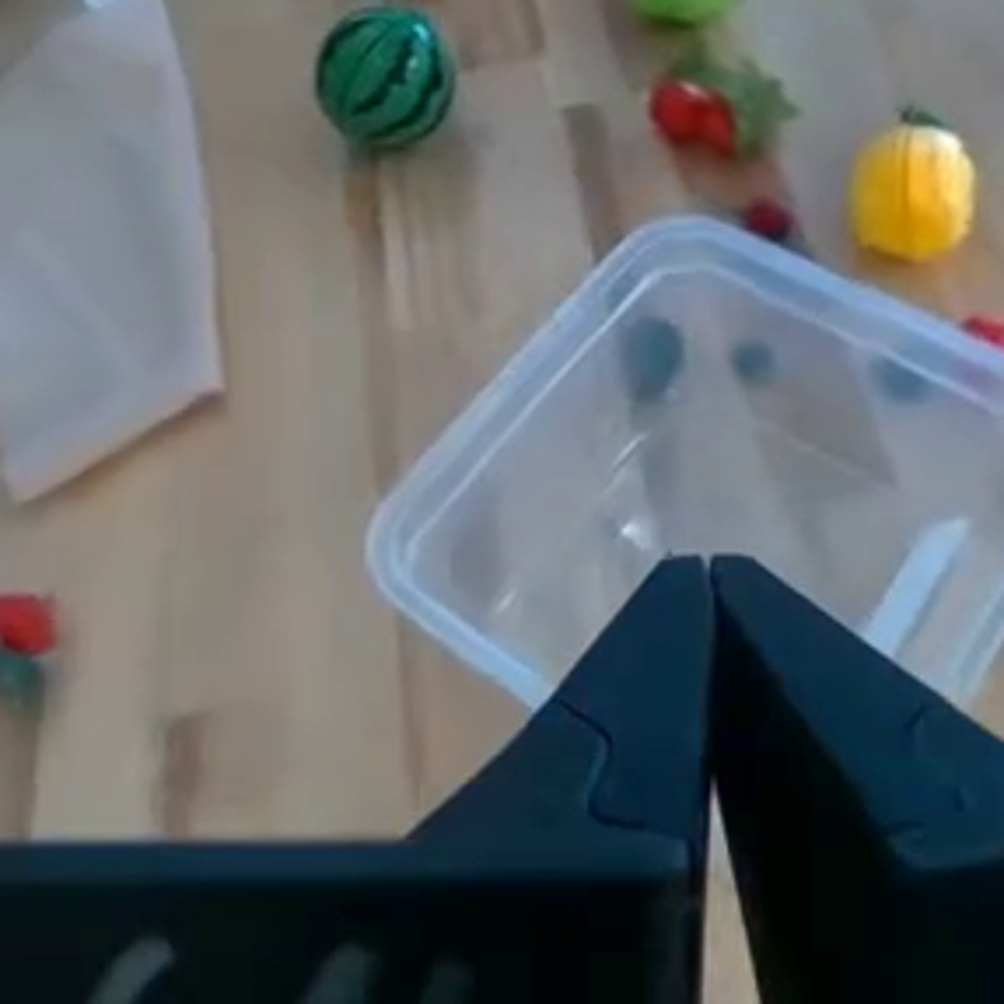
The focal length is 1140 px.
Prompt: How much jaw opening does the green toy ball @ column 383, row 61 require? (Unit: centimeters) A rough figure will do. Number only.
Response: 6

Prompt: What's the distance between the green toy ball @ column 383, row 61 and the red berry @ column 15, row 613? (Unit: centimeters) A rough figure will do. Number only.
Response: 27

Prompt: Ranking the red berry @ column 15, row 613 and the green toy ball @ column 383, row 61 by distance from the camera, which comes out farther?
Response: green toy ball

